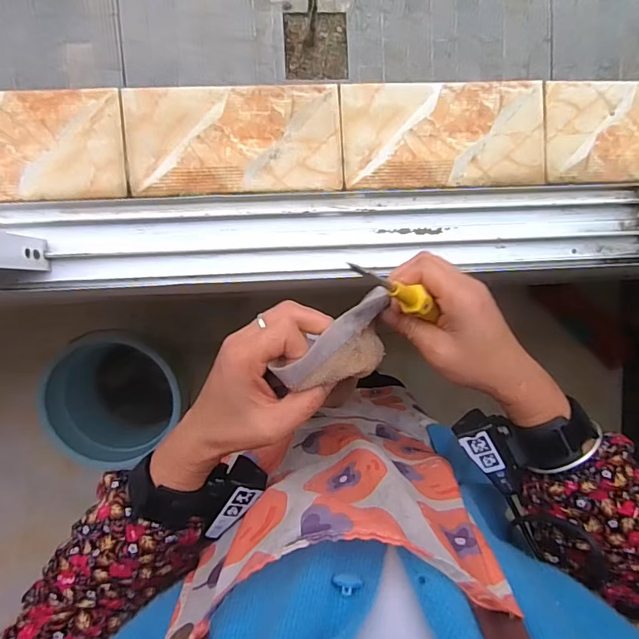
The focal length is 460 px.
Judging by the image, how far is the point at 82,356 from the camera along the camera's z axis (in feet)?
3.90

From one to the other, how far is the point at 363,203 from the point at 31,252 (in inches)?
11.18

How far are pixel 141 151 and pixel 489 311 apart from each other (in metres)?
0.33

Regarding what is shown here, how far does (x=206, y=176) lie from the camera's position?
0.43 m

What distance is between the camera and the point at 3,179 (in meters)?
0.43

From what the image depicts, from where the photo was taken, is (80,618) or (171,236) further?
(171,236)

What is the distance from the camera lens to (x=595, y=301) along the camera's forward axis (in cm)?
129.7

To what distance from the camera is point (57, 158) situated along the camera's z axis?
0.43 m

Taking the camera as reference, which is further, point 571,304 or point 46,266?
point 571,304

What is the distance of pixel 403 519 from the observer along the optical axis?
0.846 ft

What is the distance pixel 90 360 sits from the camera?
48.13 inches

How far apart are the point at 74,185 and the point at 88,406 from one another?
3.094ft

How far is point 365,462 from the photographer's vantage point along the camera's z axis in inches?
12.39

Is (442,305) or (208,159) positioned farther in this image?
(208,159)

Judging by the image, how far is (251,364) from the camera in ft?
0.94

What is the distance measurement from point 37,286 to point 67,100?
16.7 cm

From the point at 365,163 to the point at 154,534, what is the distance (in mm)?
356

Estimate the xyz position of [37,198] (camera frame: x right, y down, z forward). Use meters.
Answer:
(-0.251, -0.107, 0.429)

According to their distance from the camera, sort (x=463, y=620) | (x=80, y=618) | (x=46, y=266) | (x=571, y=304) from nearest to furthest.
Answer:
(x=463, y=620)
(x=80, y=618)
(x=46, y=266)
(x=571, y=304)

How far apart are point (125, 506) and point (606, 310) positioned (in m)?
1.37

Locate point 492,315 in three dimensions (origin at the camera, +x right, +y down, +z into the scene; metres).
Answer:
(0.124, -0.002, 0.323)

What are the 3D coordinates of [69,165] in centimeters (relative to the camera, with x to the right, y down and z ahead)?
(-22.2, -13.6, 42.9)

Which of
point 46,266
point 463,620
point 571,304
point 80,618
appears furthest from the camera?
point 571,304
